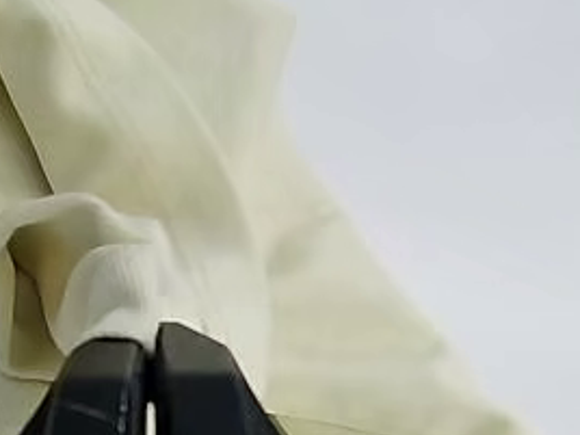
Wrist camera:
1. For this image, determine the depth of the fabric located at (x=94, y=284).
Close to 11.6 cm.
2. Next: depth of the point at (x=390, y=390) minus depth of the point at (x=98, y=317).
Close to 6.6 cm.
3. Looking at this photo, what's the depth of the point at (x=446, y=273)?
It's about 25.8 cm away.
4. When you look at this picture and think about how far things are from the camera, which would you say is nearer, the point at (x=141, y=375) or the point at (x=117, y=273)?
The point at (x=141, y=375), it seems.
